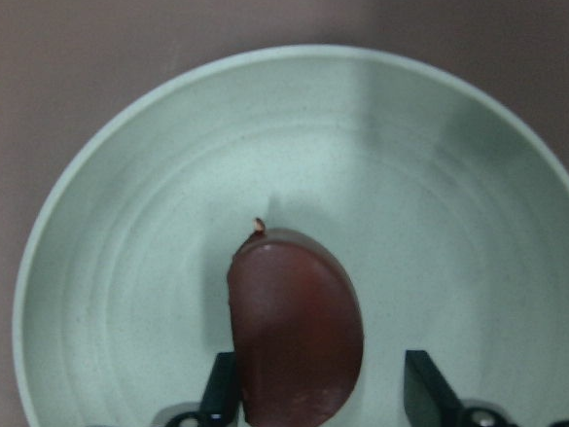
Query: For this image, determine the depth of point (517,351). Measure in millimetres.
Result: It's about 168 mm away.
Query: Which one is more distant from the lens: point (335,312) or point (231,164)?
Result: Point (231,164) is further away.
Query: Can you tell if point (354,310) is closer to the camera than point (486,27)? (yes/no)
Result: yes
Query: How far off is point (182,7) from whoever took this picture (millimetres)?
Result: Maybe 156 mm.
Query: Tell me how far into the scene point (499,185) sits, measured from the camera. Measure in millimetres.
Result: Approximately 153 mm.
